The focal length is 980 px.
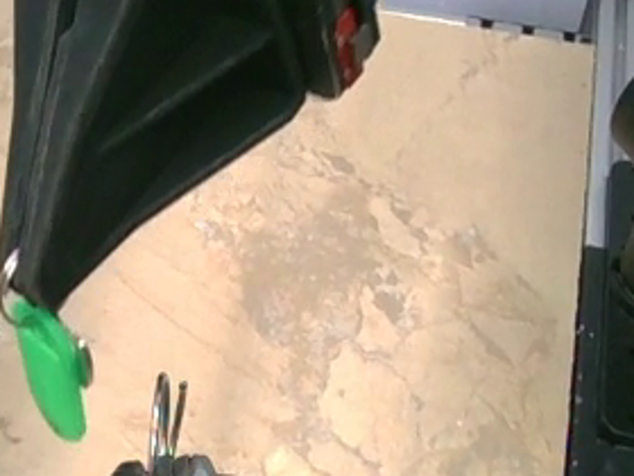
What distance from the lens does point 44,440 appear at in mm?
445

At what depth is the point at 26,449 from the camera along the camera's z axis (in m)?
0.440

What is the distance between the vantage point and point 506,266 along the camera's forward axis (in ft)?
1.796

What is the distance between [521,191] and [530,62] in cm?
13.6

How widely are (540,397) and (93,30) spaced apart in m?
0.352

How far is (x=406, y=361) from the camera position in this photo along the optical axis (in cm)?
49.5

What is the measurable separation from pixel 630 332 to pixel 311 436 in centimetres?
17.0

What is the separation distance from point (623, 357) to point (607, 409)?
0.033 m

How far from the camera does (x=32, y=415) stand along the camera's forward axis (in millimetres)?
455

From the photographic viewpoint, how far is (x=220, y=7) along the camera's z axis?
0.217 meters

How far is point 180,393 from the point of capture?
47.0cm

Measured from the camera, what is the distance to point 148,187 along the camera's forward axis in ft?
0.728

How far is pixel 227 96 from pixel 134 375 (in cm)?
27.7

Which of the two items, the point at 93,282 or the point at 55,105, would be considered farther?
the point at 93,282

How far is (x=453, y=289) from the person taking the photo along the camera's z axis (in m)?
0.533

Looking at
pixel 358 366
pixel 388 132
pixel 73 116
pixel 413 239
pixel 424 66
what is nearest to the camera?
pixel 73 116

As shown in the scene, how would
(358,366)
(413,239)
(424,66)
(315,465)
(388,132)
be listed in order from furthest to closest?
1. (424,66)
2. (388,132)
3. (413,239)
4. (358,366)
5. (315,465)

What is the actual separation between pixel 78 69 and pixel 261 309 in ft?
1.074

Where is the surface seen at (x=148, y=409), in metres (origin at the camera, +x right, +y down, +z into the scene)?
(-0.083, 0.083, 0.462)

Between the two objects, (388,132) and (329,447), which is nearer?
(329,447)

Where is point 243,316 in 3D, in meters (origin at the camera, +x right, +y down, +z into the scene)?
(-0.040, 0.041, 0.509)

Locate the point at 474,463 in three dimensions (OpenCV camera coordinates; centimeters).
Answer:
(7.2, 10.5, 45.5)

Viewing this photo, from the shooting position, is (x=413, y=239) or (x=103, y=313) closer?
(x=103, y=313)
